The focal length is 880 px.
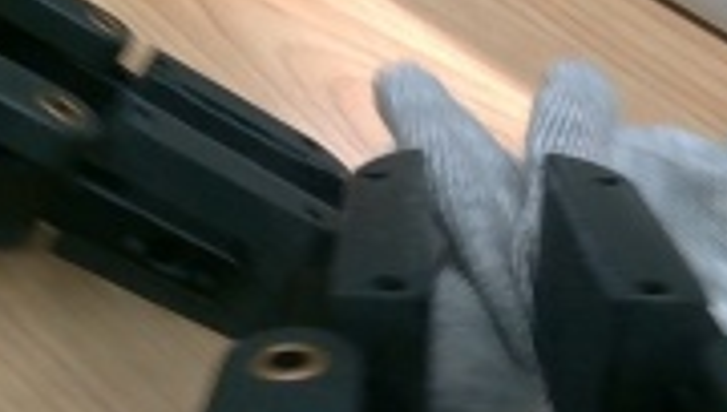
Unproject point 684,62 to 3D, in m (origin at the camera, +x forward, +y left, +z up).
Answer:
(0.193, -0.072, 0.032)

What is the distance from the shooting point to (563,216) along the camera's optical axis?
8.8 cm

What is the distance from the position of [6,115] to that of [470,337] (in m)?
0.066

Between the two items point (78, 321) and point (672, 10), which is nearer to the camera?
point (78, 321)

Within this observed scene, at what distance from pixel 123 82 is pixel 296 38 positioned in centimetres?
7.9

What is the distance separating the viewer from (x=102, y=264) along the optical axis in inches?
4.10

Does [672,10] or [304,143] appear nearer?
[304,143]

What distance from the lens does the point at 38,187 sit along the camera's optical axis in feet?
0.319

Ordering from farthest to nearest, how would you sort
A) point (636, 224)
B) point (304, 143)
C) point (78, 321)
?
point (78, 321)
point (304, 143)
point (636, 224)

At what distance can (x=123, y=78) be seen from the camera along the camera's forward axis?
12.4cm

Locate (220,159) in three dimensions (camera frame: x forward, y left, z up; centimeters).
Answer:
(10.2, 1.6, 0.5)

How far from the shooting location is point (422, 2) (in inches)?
8.00

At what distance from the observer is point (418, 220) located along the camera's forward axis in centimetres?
8.9

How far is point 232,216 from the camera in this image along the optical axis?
10.1cm

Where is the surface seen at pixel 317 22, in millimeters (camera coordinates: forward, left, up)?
(199, 10, 42)

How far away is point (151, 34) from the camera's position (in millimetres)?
196

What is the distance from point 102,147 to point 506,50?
4.66 inches

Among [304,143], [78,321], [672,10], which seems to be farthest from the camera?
[672,10]

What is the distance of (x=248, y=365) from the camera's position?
0.230ft

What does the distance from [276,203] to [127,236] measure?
0.69 inches
